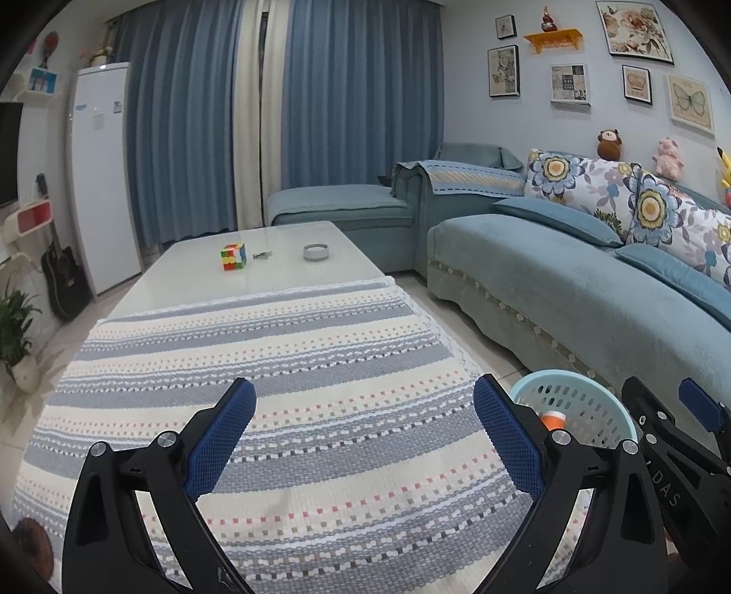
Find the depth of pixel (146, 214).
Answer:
65.2 inches
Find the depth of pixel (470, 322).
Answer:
45.9 inches
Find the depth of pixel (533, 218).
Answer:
41.9 inches
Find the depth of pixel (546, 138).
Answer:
51.3 inches
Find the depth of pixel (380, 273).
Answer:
25.8 inches
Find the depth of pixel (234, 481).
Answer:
8.1 inches
